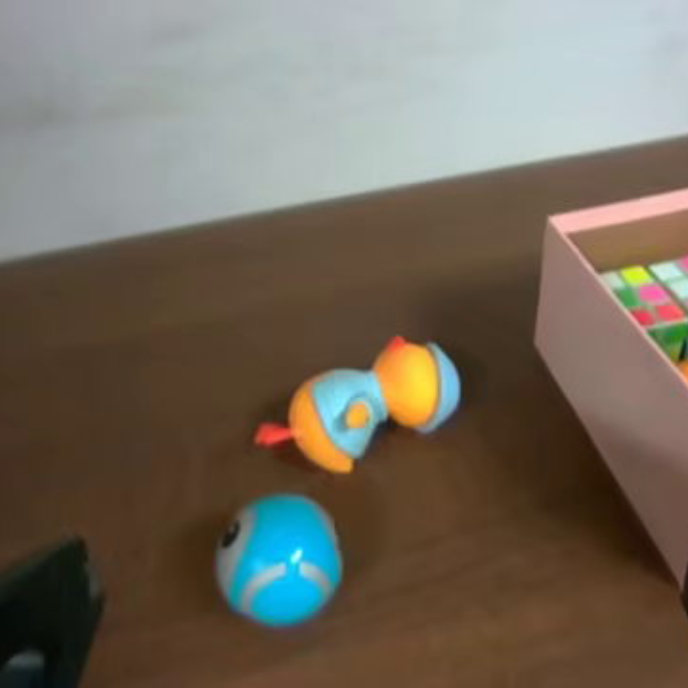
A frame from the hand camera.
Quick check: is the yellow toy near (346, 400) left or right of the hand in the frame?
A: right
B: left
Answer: B: left
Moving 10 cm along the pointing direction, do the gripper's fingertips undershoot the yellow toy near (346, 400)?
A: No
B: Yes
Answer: B: Yes
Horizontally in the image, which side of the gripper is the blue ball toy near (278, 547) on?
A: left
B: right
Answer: A: left
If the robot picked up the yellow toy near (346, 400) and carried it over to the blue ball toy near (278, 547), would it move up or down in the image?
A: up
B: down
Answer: B: down
